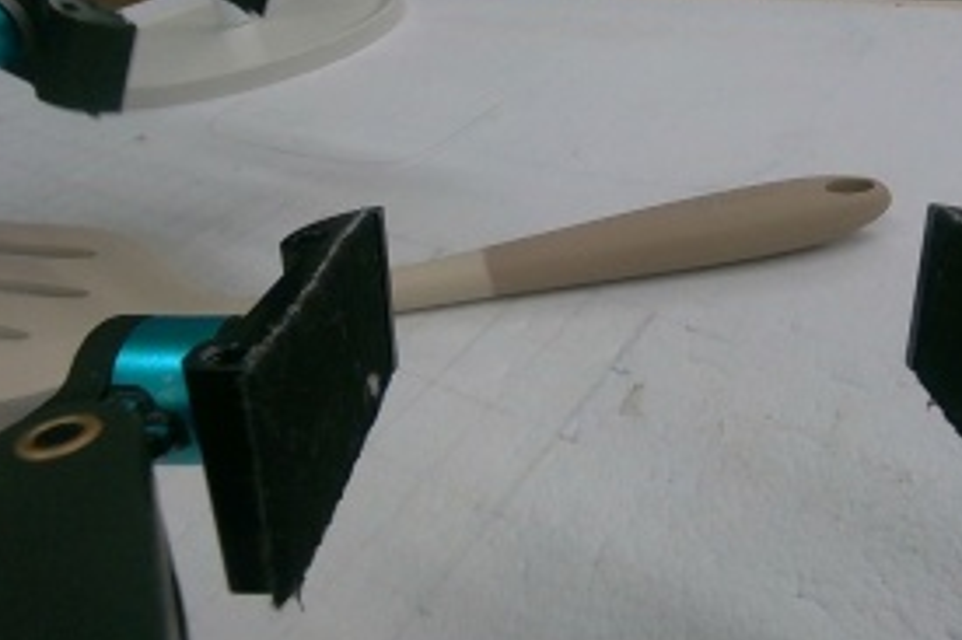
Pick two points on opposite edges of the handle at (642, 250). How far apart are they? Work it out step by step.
Actual span ≈ 1.8 cm
Edges: (635, 213), (647, 275)
Span in the image = √((647 - 635)² + (275 - 213)²) = 63 px
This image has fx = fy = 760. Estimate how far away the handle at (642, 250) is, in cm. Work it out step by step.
Distance = focal length × actual span / span in the image = 760 × 1.8 / 63 = 21.7 cm
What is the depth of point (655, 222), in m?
0.215
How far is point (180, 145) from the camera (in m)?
0.357
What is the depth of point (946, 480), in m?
0.151
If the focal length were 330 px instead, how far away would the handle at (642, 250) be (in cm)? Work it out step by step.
Distance = focal length × actual span / span in the image = 330 × 1.8 / 63 = 9.4 cm
